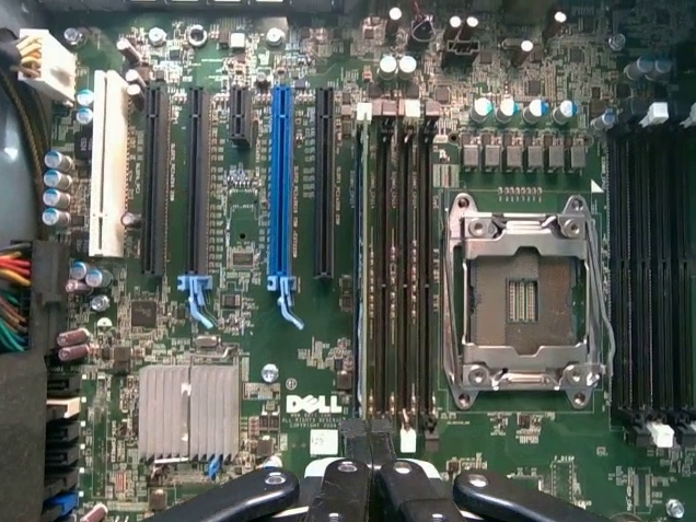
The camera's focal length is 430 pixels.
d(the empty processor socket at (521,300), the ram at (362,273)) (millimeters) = 79
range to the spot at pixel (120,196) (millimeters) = 205
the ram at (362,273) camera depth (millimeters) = 198
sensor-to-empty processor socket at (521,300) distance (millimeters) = 207
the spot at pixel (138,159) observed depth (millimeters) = 212
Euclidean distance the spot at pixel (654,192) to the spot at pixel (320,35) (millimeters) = 183
